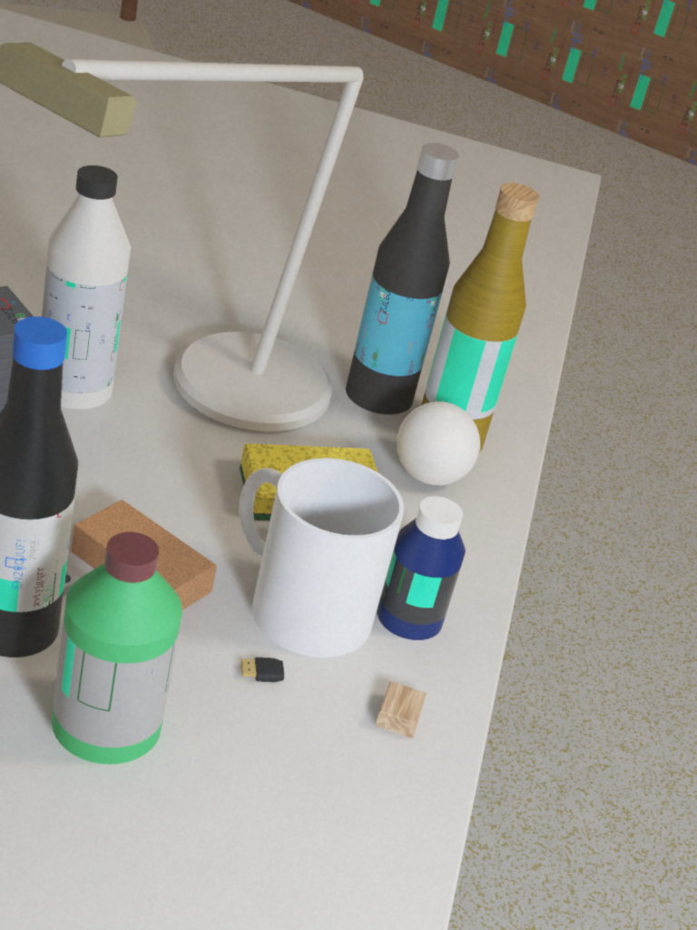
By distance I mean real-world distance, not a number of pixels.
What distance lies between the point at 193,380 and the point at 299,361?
0.338ft

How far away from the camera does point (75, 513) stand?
3.669 feet

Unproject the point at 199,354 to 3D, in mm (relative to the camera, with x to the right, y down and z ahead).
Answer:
(-126, -93, 1289)

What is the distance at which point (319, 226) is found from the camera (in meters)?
1.561

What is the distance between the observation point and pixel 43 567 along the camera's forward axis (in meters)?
0.952

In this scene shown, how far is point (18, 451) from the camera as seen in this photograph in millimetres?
903

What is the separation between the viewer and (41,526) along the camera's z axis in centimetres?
93.0

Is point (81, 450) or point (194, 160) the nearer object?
point (81, 450)

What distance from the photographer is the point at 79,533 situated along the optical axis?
1068 mm

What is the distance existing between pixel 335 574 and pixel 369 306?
1.085 feet

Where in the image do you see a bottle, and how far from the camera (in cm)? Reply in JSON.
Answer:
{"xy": [34, 490], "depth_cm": 91.1}

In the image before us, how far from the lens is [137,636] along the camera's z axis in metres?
0.877

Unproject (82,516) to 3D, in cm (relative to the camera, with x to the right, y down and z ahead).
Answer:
(-19.4, 3.7, 111.7)

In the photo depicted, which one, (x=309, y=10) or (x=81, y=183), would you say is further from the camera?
(x=309, y=10)

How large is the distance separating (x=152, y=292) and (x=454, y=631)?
477 mm

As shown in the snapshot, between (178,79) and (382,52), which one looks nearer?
(178,79)

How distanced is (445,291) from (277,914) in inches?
30.47

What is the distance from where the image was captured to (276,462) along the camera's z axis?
3.855 ft
